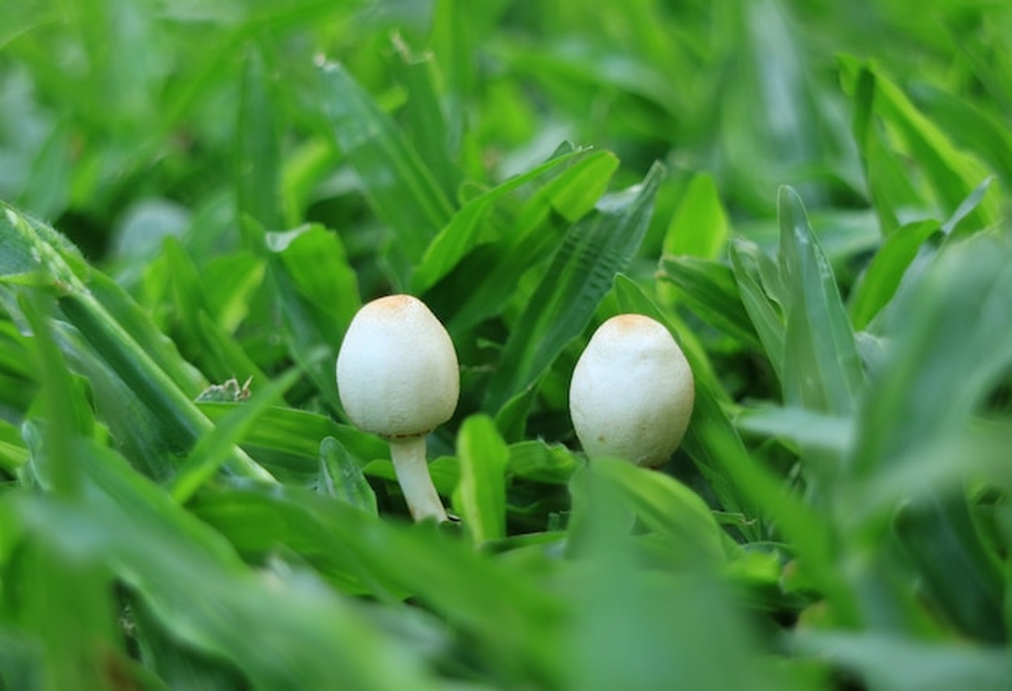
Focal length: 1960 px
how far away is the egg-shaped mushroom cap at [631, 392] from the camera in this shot approx. 28 centimetres
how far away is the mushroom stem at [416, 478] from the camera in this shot approx. 29 centimetres
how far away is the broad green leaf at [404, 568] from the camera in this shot approx. 23 centimetres
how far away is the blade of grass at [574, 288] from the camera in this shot approx. 32 centimetres
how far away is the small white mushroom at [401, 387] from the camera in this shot approx. 28 centimetres
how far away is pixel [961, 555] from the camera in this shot approx. 25 centimetres
